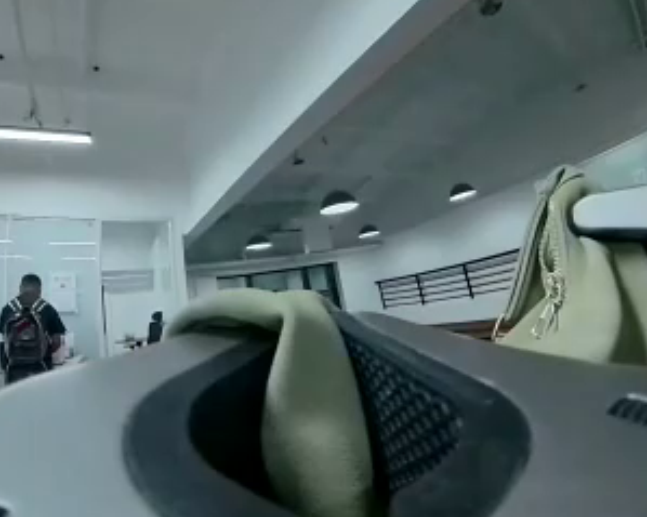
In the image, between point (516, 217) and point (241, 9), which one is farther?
point (516, 217)

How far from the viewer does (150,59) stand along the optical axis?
9.035ft

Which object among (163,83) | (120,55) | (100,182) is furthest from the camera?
(100,182)

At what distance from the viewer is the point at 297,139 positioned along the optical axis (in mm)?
2029

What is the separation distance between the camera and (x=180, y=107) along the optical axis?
3552 millimetres

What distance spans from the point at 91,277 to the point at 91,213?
2.688ft

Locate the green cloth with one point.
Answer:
[319,448]

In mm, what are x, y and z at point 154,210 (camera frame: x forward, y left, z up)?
(4128, 2281, 545)

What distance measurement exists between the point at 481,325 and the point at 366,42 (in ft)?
4.12

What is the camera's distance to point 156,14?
217.2cm

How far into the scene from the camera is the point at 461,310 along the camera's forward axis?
7.32m

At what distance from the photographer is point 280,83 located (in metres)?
1.95

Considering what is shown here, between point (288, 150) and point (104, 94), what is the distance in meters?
2.66

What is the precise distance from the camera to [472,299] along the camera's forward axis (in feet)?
23.29

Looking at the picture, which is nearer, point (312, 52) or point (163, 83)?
point (312, 52)

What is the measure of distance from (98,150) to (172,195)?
1185mm

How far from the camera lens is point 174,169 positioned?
4.26 m

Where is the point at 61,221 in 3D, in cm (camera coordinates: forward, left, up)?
(347.8, 325.8, 25.0)
